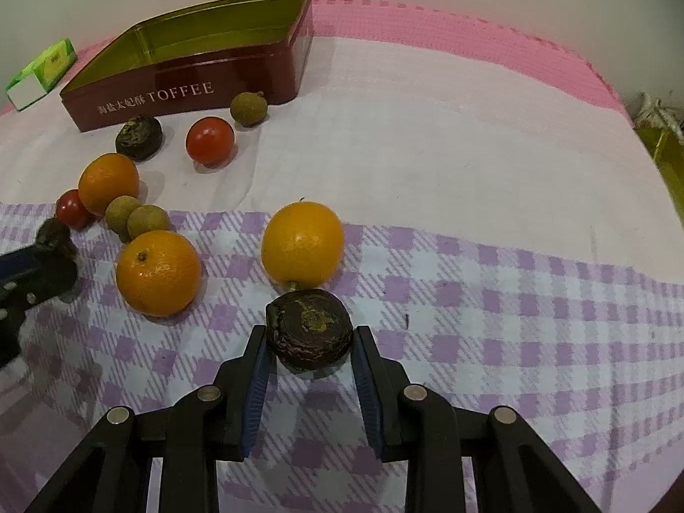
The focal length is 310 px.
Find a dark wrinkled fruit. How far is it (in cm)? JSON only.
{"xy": [311, 330], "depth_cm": 10.8}
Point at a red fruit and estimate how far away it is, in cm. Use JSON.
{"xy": [211, 138], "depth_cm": 16.9}
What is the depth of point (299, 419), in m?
0.117
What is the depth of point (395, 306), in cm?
13.8
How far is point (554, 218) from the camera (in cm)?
15.6
